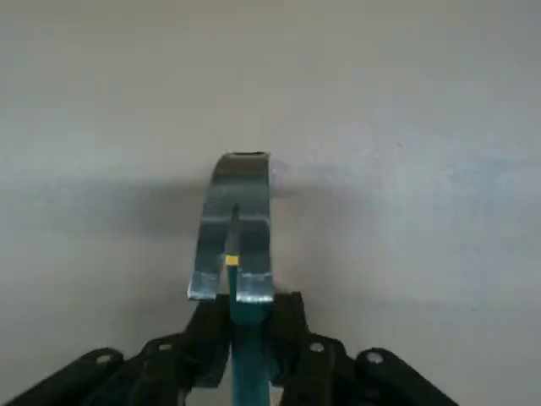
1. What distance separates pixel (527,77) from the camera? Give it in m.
Depth: 0.176 metres.
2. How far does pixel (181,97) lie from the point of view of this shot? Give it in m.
It's about 0.184 metres away.
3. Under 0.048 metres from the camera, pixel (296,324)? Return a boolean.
false
